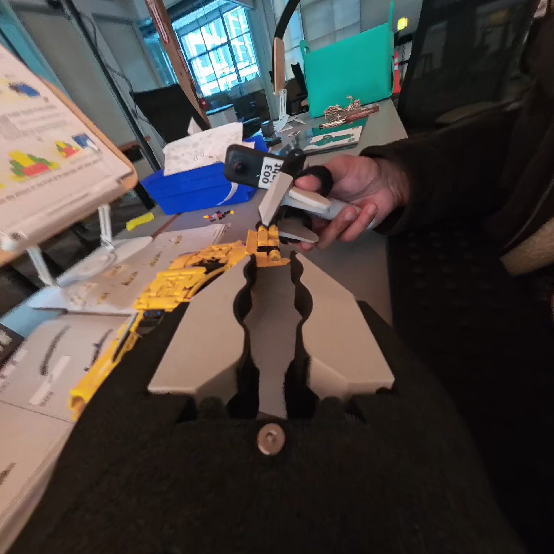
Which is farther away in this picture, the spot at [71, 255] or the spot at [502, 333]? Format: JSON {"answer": "spot at [71, 255]"}
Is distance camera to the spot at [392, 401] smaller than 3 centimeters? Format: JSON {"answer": false}
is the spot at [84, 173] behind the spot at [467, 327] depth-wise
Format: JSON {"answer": true}
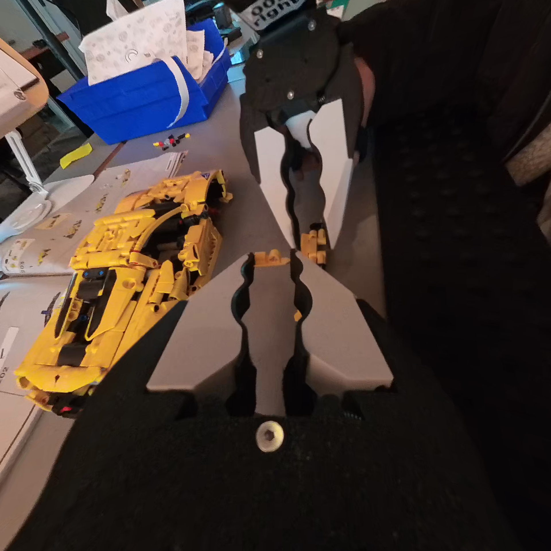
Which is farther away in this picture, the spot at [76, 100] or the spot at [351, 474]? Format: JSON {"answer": "spot at [76, 100]"}
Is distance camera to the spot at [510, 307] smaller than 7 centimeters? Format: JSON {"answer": false}
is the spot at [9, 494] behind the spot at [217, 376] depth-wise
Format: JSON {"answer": true}
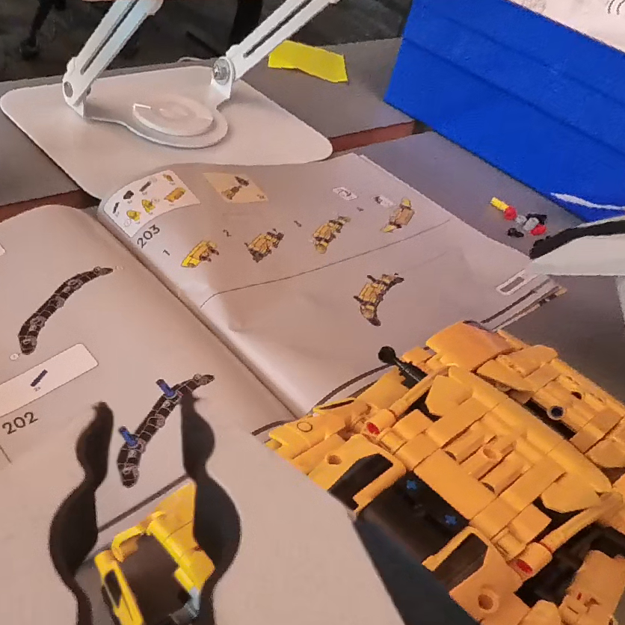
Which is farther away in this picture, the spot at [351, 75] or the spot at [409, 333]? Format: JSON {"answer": "spot at [351, 75]"}
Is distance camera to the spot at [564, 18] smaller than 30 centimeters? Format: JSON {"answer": false}
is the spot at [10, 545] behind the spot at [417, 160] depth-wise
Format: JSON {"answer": false}
